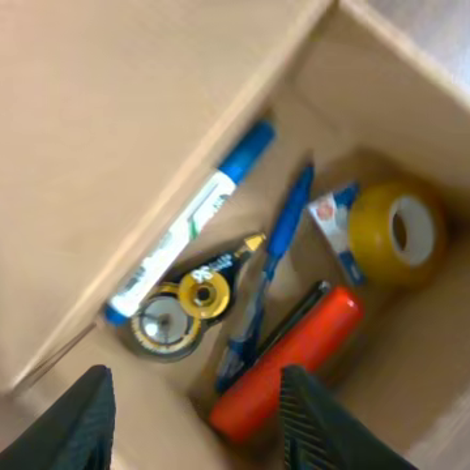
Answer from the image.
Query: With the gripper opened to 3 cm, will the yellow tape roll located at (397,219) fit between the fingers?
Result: No.
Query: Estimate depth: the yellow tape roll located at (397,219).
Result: 22.7 cm.
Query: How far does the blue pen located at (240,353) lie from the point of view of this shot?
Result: 25.1 cm.
